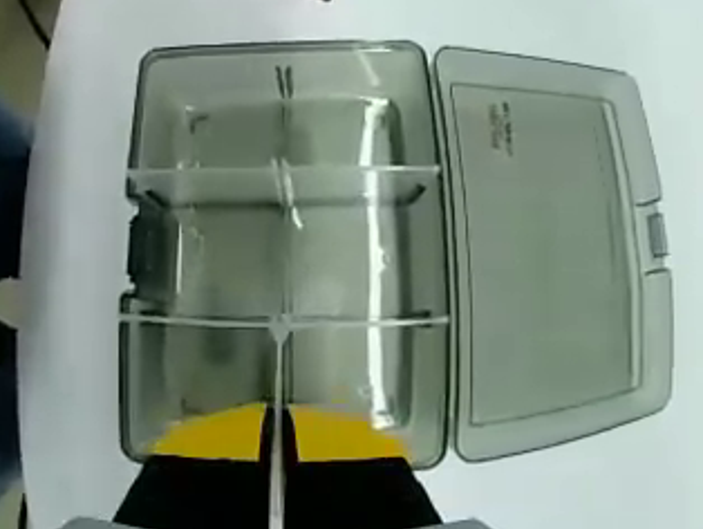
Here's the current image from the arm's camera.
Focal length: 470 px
Which object lies further away from the lens, point column 372, row 175 or point column 616, row 131? Answer: point column 616, row 131
Find the depth of point column 513, row 469. Measure in cm. Answer: 20.5
dist point column 636, row 355 to point column 372, row 175? Measure in cm. Answer: 16.0
Work out how far point column 269, row 335 is from the camera's viewpoint. Measure in cm. Answer: 20.2
Estimate depth: point column 21, row 272. Measure in cm. Answer: 19.4
What's the depth of point column 453, row 99 in this frame? Measure in cm. Answer: 19.2
How far would I have to move to get from point column 21, row 272 to point column 453, row 99 in a straight line? Measure in cm. Answer: 22.2
